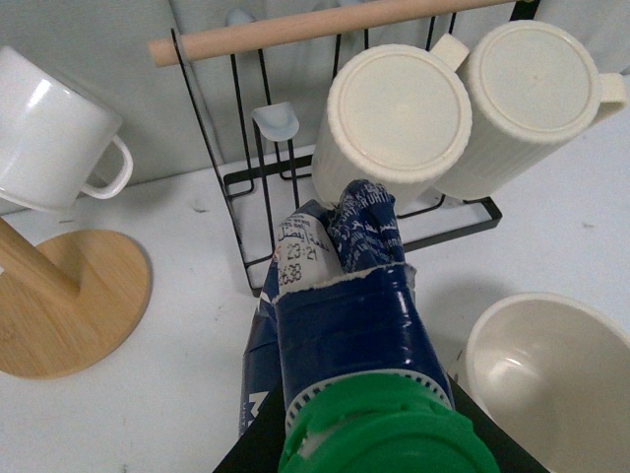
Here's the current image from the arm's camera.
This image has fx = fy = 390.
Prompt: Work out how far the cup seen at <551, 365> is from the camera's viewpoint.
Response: 255 mm

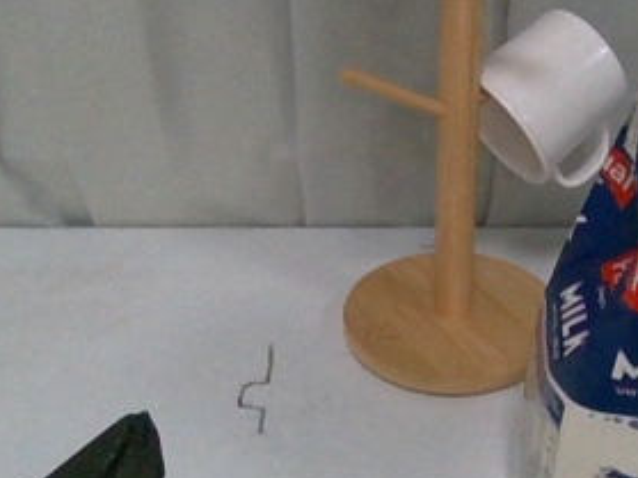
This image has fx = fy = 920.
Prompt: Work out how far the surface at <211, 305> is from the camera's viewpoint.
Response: 566 mm

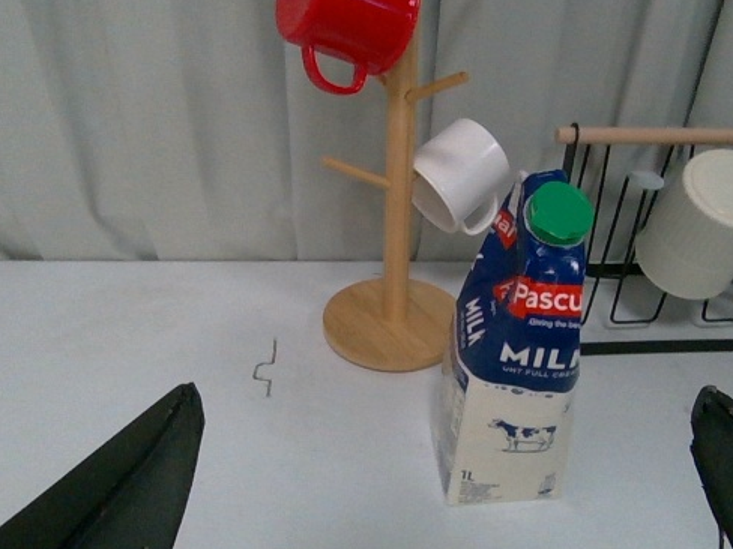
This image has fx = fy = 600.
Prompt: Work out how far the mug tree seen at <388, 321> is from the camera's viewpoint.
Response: 522 mm

